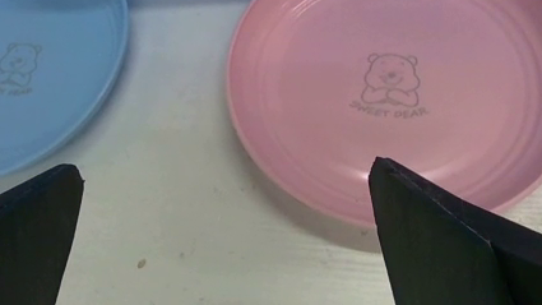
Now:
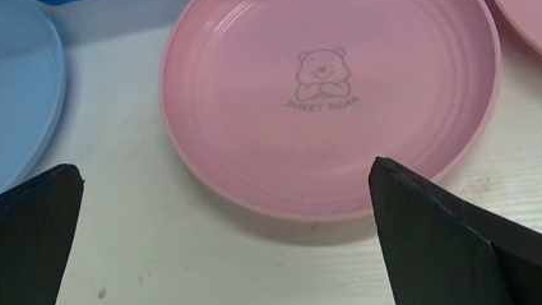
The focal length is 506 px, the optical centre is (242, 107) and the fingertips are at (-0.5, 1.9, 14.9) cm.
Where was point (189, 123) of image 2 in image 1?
[251, 107]
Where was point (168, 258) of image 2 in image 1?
[213, 239]
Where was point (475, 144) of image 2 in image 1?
out of view
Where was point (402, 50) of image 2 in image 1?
[476, 68]
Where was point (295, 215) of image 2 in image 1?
[350, 218]
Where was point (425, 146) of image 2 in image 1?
[487, 171]
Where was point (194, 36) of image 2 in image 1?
[265, 19]
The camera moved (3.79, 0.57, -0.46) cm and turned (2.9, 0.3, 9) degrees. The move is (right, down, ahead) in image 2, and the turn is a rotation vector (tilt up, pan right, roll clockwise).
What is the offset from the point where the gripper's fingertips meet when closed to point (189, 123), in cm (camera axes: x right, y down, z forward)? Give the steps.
In image 1: (251, 107)
Lens distortion: small
Corrected for the turn = (251, 107) rotated by (-2.9, -0.3, -9) degrees = (250, 131)
Shift in x = 250 - 189 = 61 px
Pixels from centre = 250 - 242 = 8 px
Depth = (focal length * move right - pixels from centre * move ahead) / shift = (506 * 3.79 - 8 * (-0.46)) / 61 = (1917.74 - (-3.68)) / 61 = 1921.42 / 61 = 31.5 cm
Right of the camera = (x - centre x) * depth / focal length = (189 - 242) * 31.5 / 506 = -3.3 cm
Down from the camera = (y - centre y) * depth / focal length = (123 - 107) * 31.5 / 506 = 1.0 cm
From the fingertips = (right, down, depth) - fingertips = (-3.3, 1.0, 31.5) - (-0.5, 1.9, 14.9) = (-2.8, -0.9, 16.6) cm
Would the fingertips close on that exact spot? no
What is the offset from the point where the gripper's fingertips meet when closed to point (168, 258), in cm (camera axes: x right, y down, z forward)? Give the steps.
In image 1: (213, 239)
Lens distortion: small
Corrected for the turn = (213, 239) rotated by (-2.9, -0.3, -9) degrees = (233, 270)
Shift in x = 233 - 168 = 65 px
Pixels from centre = 233 - 242 = -9 px
Depth = (focal length * move right - pixels from centre * move ahead) / shift = (506 * 3.79 - (-9) * (-0.46)) / 65 = (1917.74 - 4.14) / 65 = 1913.6 / 65 = 29.4 cm
Right of the camera = (x - centre x) * depth / focal length = (168 - 242) * 29.4 / 506 = -4.3 cm
Down from the camera = (y - centre y) * depth / focal length = (258 - 107) * 29.4 / 506 = 8.8 cm
From the fingertips = (right, down, depth) - fingertips = (-4.3, 8.8, 29.4) - (-0.5, 1.9, 14.9) = (-3.8, 6.9, 14.5) cm
Would the fingertips close on that exact spot? no
